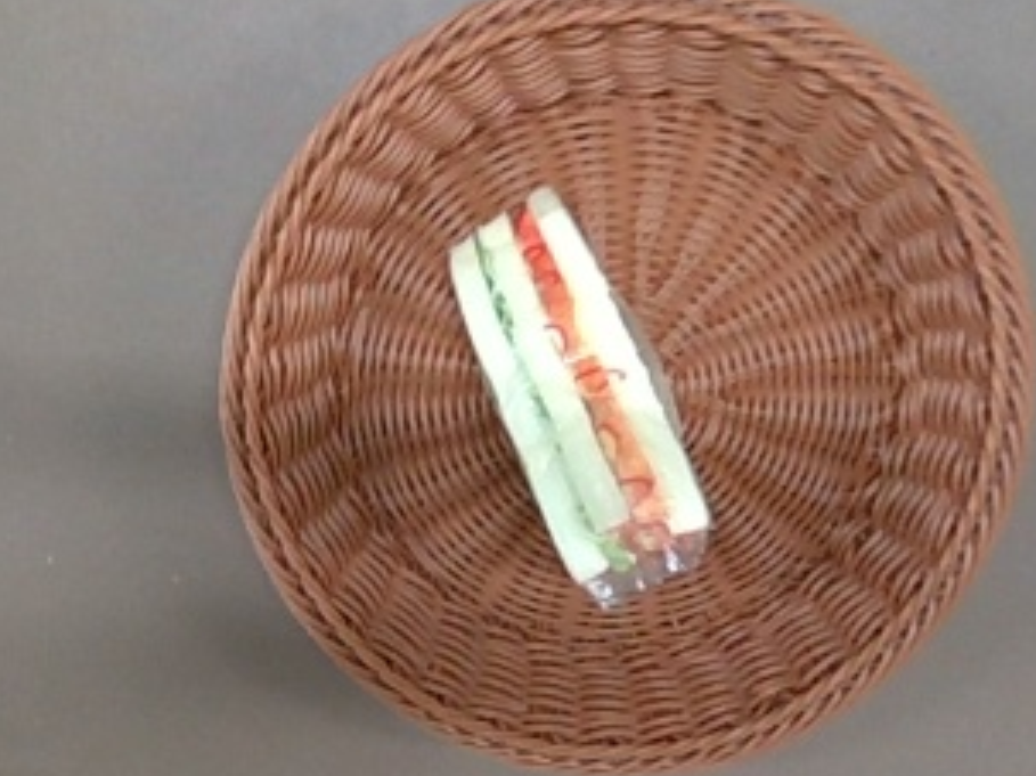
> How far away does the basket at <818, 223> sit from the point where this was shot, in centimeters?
approx. 50.3 cm
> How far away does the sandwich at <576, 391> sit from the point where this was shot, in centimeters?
approx. 44.2 cm
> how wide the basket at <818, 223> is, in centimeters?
approx. 28.8 cm
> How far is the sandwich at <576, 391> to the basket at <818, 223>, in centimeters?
approx. 13.4 cm
